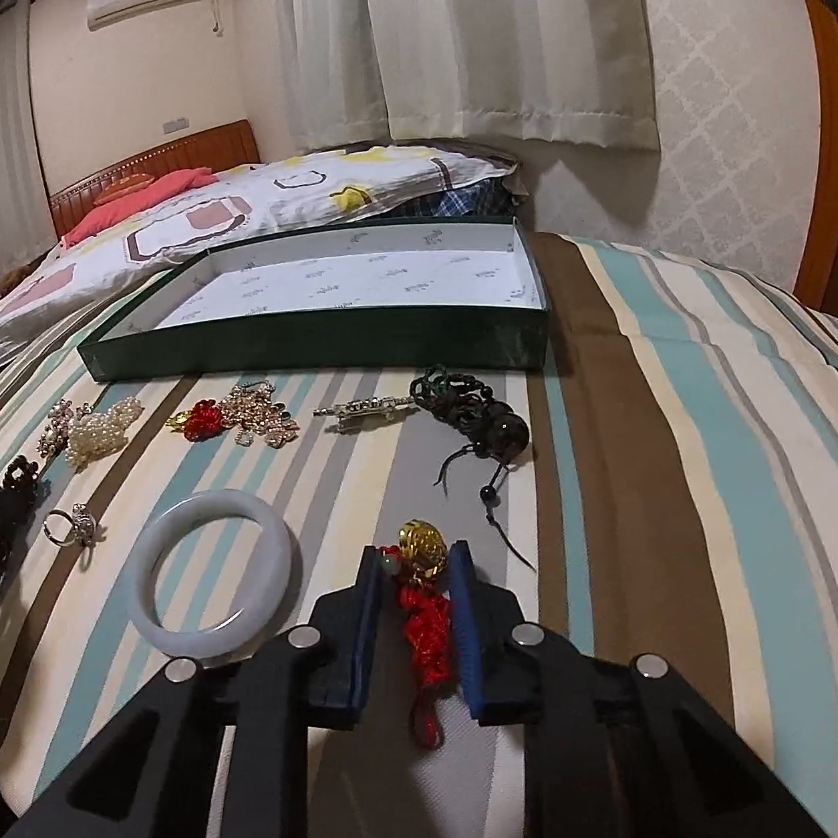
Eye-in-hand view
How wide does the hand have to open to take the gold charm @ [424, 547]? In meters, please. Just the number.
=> 0.013
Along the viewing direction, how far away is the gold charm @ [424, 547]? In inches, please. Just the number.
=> 4.6
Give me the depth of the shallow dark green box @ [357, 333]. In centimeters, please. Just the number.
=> 20.2
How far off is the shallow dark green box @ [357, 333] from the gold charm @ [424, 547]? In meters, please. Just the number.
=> 0.128
